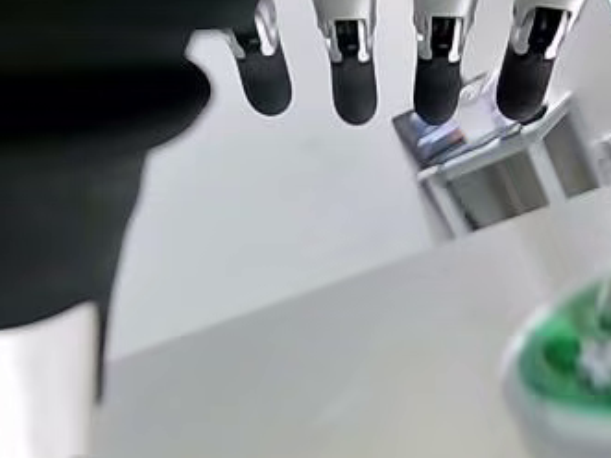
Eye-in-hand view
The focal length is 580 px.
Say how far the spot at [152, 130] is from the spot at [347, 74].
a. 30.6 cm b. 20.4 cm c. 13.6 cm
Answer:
c.
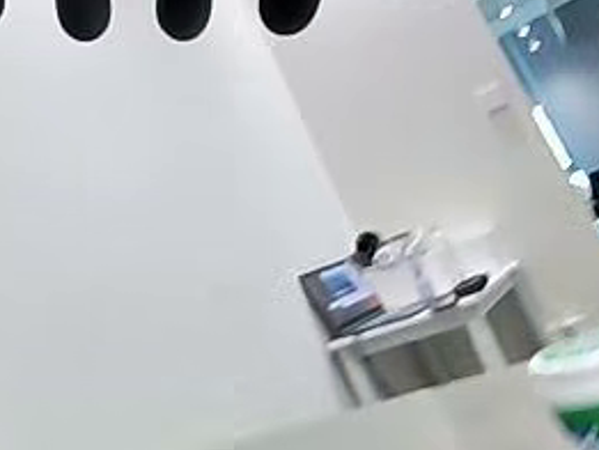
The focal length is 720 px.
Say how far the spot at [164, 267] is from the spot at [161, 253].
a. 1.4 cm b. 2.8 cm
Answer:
b.
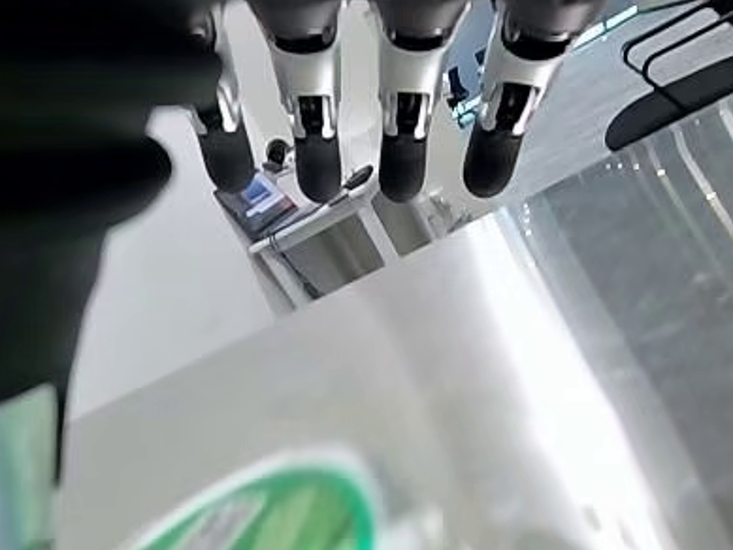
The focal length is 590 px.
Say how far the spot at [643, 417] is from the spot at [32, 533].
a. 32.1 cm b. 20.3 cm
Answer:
b.
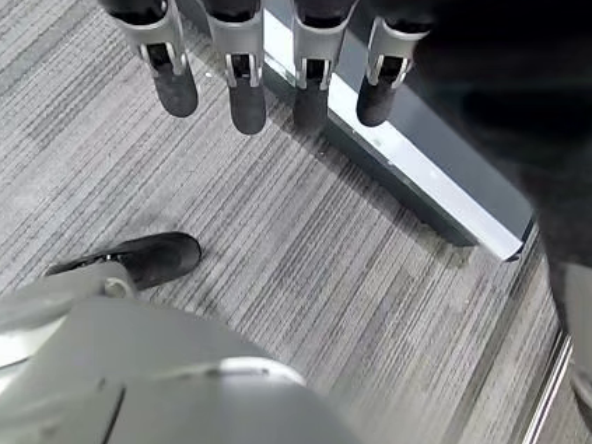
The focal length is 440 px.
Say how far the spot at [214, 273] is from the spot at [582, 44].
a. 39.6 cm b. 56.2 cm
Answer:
b.
